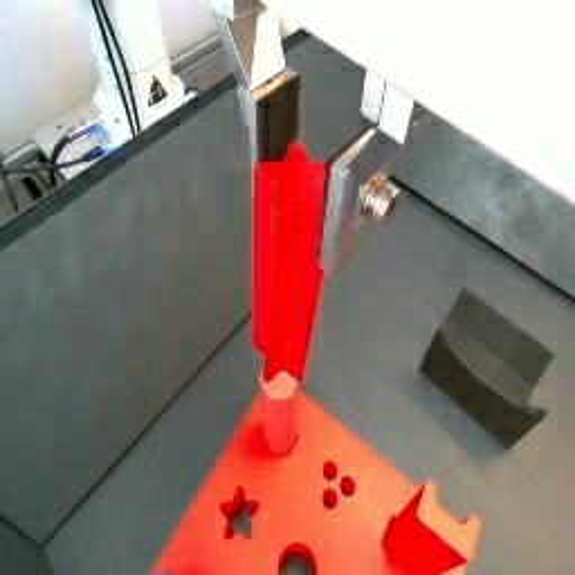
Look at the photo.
[request] What is the depth value of pixel (571, 290)? Answer in inches. Roughly is fine. Digits only.
[reply] 20
[request] What is the depth value of pixel (499, 479)? Answer in inches. Roughly is fine. Digits only.
[reply] 16
[request] What is the depth value of pixel (243, 165)? Answer in inches. Roughly is fine. Digits only.
[reply] 19
[request] What is the depth value of pixel (324, 153)? Answer in inches. Roughly is fine. Digits only.
[reply] 22
[request] What is the depth value of pixel (434, 400)? Answer in inches. Roughly is fine. Digits only.
[reply] 17
[request] What is the depth value of pixel (160, 147)? Answer in inches. Roughly is fine. Digits only.
[reply] 17
[request] Distance between pixel (160, 147) and pixel (571, 290) please
Answer in inches. Roughly is fine. Digits only.
[reply] 23
[request] How far is pixel (243, 165) located from pixel (324, 153)? Answer in inches. Roughly is fine. Digits only.
[reply] 6
